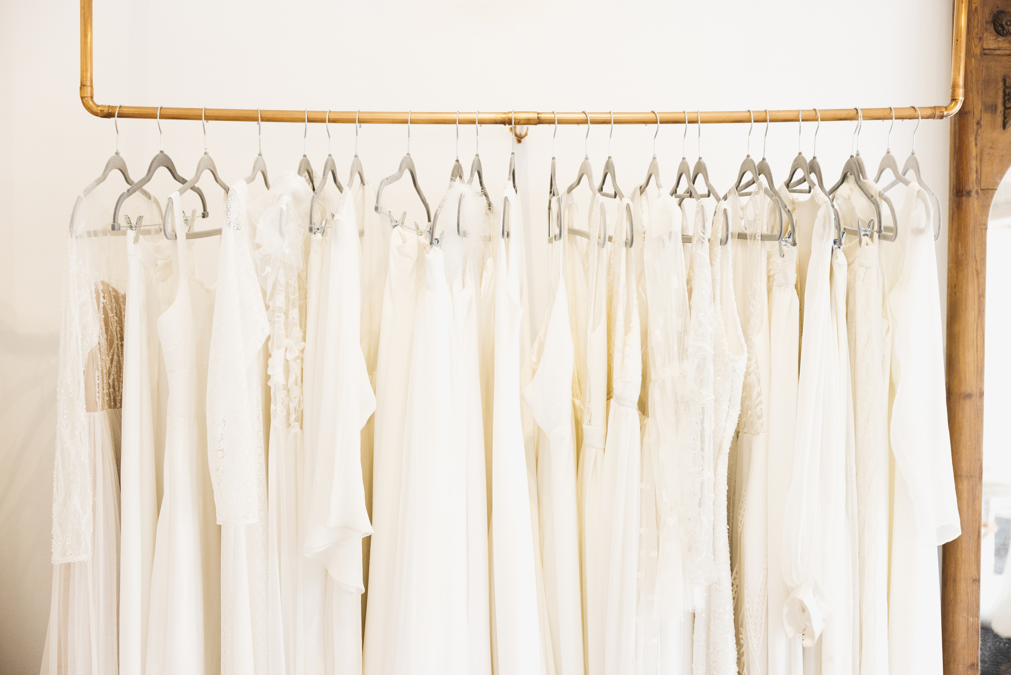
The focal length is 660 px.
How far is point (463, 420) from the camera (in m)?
1.104
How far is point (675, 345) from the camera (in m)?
1.112
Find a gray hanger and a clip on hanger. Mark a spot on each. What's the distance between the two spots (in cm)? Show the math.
Gray hanger: pixel (919, 180), depth ≈ 114.4 cm
Clip on hanger: pixel (151, 174), depth ≈ 114.4 cm
Offset across the image ≈ 133.2 cm
Depth offset = 114.4 − 114.4 = 0.0 cm
Distance = √(offset across the image² + depth offset²) = √(133.2² + 0.0²) = 133.2 cm
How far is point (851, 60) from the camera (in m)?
1.510
